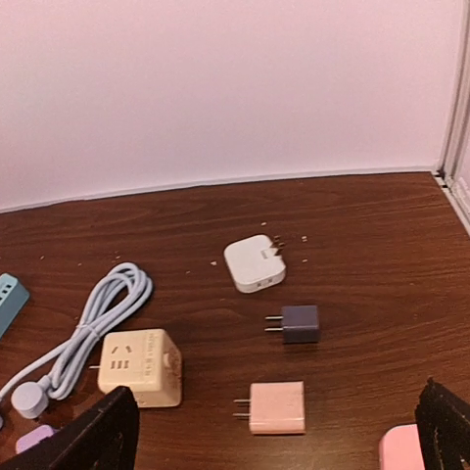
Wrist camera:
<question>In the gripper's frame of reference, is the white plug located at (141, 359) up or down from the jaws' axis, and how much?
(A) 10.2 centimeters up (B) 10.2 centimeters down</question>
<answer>B</answer>
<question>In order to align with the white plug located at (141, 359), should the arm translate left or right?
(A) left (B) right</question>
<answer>A</answer>
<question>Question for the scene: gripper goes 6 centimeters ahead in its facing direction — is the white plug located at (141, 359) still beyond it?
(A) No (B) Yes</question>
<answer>B</answer>
